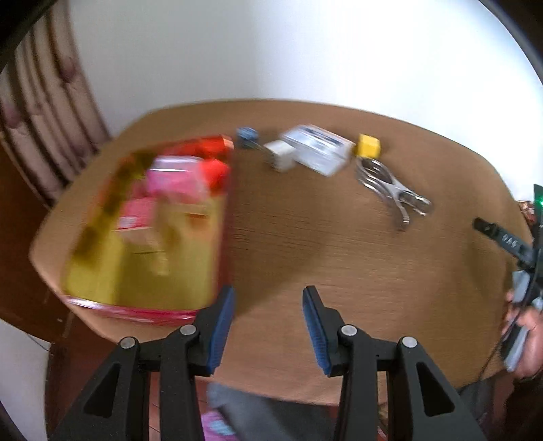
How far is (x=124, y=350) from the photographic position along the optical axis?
0.176 ft

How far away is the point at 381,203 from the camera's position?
256 mm

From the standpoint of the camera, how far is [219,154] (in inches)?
11.30

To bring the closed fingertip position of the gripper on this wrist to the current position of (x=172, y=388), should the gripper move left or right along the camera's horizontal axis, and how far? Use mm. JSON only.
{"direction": "left", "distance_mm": 28}

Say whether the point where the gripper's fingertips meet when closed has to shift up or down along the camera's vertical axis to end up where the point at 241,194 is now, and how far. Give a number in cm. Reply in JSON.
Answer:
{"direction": "up", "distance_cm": 8.3}

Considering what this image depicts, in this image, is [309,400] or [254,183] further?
[254,183]

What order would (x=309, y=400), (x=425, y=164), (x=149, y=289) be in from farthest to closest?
(x=425, y=164) → (x=149, y=289) → (x=309, y=400)

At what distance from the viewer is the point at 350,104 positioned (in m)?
0.425

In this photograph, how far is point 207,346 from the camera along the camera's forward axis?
0.068 m

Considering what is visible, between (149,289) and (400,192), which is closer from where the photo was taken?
(149,289)

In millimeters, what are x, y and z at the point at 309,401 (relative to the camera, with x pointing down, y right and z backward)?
(145, 34, -131)

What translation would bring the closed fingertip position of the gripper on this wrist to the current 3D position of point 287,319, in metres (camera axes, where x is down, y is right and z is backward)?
(0.045, 0.017, -0.048)

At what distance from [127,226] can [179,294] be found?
0.292ft

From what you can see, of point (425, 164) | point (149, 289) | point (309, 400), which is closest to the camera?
point (309, 400)

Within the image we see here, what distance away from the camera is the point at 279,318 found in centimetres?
18.0

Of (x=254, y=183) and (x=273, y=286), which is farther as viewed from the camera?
(x=254, y=183)

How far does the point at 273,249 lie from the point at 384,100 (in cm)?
46.9

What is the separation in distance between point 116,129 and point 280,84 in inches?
30.37

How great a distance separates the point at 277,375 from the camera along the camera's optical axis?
0.483ft

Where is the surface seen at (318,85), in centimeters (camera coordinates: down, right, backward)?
(-36.8, 12.3, -41.3)

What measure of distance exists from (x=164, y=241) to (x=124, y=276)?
0.233 ft

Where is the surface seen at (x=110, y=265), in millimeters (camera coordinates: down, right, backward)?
(43, -206, -207)

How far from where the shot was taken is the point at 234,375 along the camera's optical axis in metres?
0.147

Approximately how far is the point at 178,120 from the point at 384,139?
0.486 meters

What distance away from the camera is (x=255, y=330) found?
6.77 inches

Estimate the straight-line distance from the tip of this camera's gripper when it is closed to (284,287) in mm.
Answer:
70

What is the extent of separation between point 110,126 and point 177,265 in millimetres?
947
